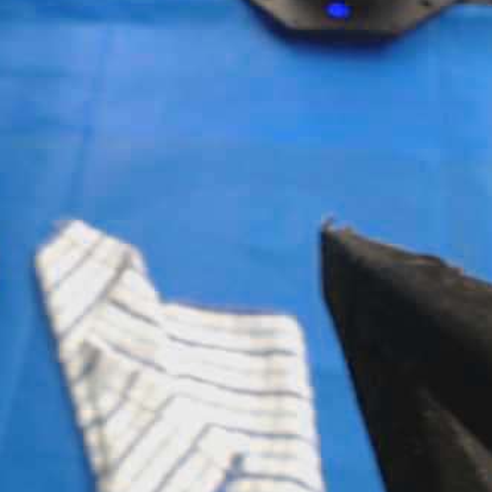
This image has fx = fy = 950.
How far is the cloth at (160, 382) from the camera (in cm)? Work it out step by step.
Actual span ≈ 14.6 cm
Opposite edges: (72, 396), (304, 361)
Apparent span = √((304 - 72)² + (396 - 361)²) = 235 px
Distance = focal length × actual span / apparent span = 950 × 14.6 / 235 = 59.0 cm
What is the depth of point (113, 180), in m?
0.704
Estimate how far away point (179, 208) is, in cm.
68.3
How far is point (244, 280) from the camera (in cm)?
63.8
